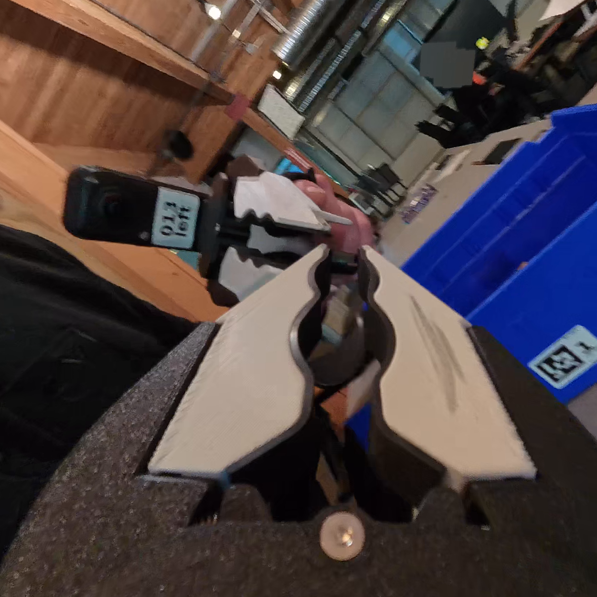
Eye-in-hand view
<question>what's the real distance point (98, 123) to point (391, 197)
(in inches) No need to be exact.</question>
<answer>~123 in</answer>
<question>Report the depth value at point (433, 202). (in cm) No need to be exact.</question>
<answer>Its depth is about 175 cm.</answer>
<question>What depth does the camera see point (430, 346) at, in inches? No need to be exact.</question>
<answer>Roughly 3 in.</answer>
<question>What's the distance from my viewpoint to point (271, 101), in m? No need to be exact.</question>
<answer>I'd estimate 2.74 m.</answer>
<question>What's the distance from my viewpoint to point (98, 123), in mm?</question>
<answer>About 3996 mm from the camera.</answer>
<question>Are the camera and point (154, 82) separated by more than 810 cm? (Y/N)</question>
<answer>N</answer>
